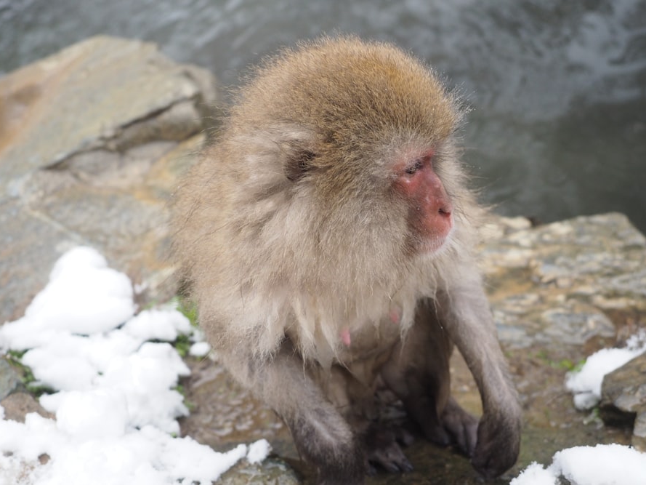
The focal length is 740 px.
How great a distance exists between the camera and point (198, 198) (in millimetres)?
2806

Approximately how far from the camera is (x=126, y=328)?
3748 millimetres

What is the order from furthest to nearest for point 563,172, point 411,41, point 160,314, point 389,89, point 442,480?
point 411,41 > point 563,172 > point 160,314 > point 442,480 > point 389,89

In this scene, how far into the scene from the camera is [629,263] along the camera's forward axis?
4.19 m

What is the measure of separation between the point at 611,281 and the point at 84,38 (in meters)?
7.37

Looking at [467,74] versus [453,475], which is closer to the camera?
[453,475]

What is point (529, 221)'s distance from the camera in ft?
16.9

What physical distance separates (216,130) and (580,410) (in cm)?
197

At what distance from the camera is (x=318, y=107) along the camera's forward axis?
2.28 meters

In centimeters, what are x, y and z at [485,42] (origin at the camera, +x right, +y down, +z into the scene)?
(169, -208, 773)

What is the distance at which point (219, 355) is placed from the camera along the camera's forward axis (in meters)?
2.89

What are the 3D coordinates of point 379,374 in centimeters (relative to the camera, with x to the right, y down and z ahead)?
(25, 57, 322)

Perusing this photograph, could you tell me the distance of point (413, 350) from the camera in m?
3.09

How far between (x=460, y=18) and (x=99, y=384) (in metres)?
6.14

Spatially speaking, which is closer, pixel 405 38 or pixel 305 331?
pixel 305 331

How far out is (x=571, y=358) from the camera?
362 centimetres

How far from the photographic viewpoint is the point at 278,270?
95.5 inches

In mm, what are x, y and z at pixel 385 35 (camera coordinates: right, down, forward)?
(681, -2250, 8090)

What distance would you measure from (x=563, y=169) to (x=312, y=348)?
14.5ft

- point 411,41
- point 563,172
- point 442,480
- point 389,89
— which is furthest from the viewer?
point 411,41

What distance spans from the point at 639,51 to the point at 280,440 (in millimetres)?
5837

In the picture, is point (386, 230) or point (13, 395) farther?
point (13, 395)

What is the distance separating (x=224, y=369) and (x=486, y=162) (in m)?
3.82
